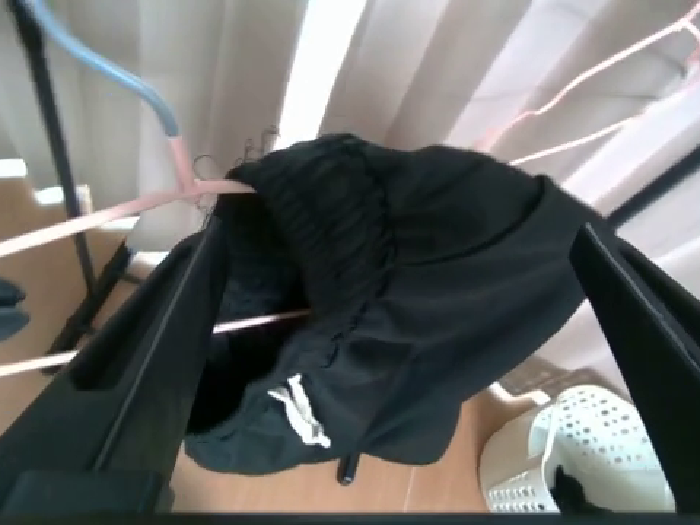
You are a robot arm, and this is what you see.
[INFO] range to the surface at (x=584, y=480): 1221 mm.
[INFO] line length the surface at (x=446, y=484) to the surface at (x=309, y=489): 390 mm.
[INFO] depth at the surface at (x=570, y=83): 663 mm.
